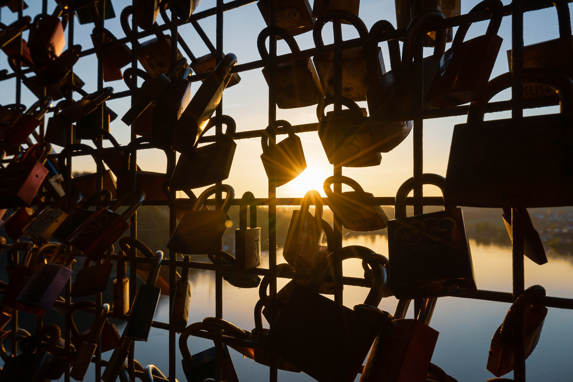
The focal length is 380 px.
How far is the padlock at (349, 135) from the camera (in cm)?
23.8
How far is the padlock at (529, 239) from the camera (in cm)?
19.6
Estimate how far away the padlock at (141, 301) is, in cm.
26.5
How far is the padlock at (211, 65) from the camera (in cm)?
32.3
